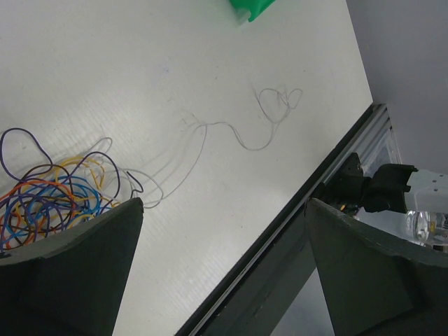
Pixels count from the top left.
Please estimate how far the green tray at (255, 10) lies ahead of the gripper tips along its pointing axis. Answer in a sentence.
The approach-axis offset between the TCP and the green tray is 14 inches.
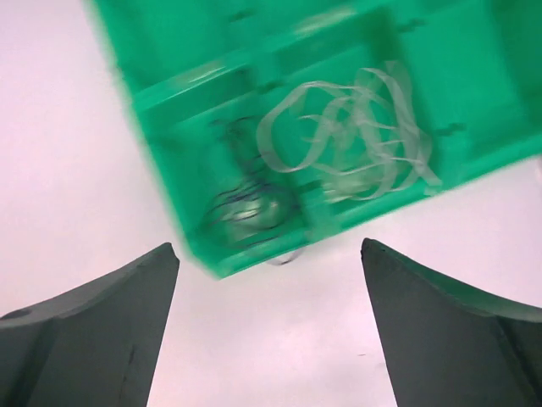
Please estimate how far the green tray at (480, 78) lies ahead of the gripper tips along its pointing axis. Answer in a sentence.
The approach-axis offset between the TCP and the green tray is 9 inches.
